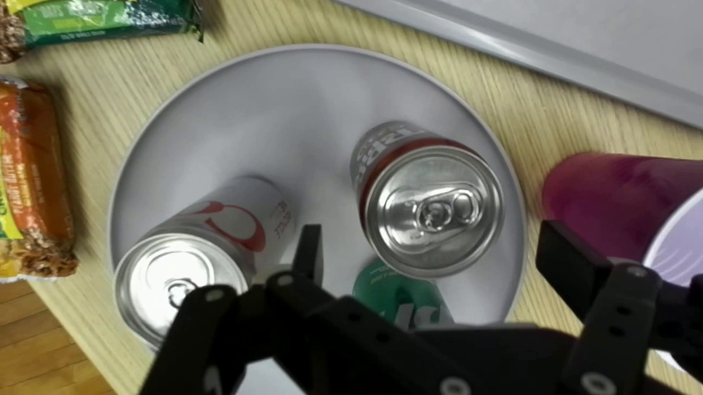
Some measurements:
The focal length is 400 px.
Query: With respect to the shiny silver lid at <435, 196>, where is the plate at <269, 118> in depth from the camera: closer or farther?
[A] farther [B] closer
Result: A
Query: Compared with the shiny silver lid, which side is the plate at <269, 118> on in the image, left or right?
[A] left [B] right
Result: A
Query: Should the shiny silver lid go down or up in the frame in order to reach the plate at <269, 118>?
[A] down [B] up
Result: B
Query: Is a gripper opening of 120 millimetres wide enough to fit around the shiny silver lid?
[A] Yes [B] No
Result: A
